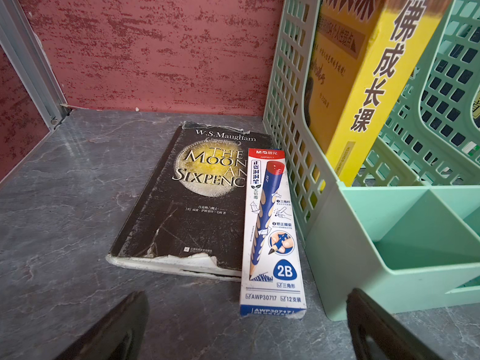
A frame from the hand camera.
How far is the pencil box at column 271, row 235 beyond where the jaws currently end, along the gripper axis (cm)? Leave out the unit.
8.3
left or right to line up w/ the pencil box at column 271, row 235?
right
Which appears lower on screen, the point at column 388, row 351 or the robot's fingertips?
the point at column 388, row 351
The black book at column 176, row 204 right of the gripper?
no
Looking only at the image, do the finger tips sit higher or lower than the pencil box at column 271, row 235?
lower
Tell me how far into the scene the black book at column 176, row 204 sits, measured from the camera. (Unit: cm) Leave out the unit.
22.3
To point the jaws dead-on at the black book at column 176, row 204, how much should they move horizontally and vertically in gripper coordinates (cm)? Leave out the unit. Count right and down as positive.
-7.5, 3.2
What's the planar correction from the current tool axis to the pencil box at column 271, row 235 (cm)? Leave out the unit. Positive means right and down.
2.3, 3.6
